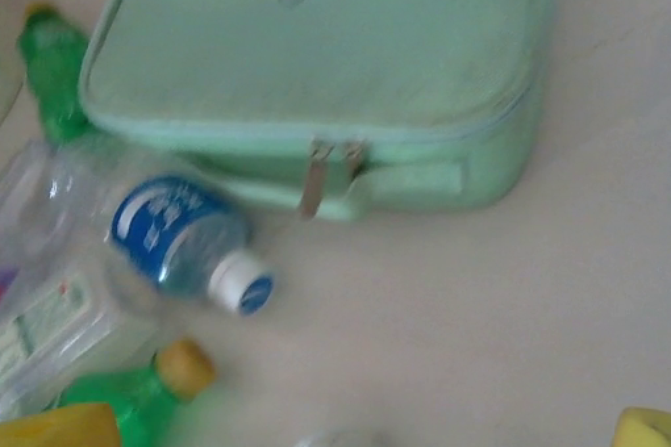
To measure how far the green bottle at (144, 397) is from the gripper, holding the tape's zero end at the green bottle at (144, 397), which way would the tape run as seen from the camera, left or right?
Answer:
right
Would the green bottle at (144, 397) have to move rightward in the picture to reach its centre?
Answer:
yes
